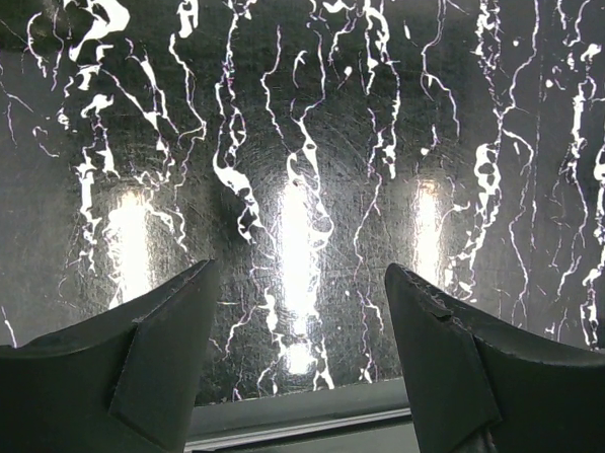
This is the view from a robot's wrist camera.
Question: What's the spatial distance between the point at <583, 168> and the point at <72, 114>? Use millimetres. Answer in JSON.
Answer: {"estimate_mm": 430}

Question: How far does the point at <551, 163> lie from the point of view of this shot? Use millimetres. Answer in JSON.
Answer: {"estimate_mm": 354}

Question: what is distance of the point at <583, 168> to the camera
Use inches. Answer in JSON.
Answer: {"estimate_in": 14.3}

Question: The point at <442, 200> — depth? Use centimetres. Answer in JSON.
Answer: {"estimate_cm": 33.4}

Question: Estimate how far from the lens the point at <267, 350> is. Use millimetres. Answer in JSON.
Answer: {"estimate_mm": 314}

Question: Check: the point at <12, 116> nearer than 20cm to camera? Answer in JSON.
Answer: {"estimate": false}

